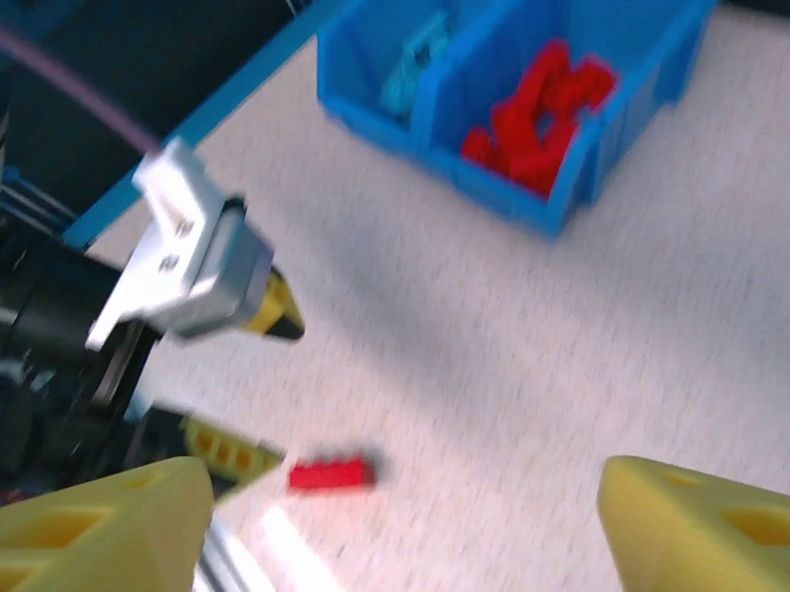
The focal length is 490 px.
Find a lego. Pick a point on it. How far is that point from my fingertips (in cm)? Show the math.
Where the fingertips would meet: pixel (404, 480), depth: about 9.3 cm
Lego: pixel (322, 475), depth: about 37.9 cm
Ahead = object depth - fingertip depth = 37.9 - 9.3 = 28.6 cm
Right of the fingertips: about -6.0 cm
Down from the fingertips: about 10.3 cm
Straight-line distance = sqrt(ahead^2 + right^2 + down^2) = sqrt(28.6^2 + (-6.0)^2 + 10.3^2) = 31.0 cm
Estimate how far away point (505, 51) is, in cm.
45.2
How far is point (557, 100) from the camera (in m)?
0.475
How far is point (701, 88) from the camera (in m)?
0.467
